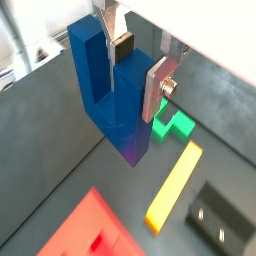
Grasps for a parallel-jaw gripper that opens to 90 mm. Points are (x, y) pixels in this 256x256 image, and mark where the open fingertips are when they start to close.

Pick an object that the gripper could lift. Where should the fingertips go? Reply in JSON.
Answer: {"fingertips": [[164, 176], [184, 196]]}

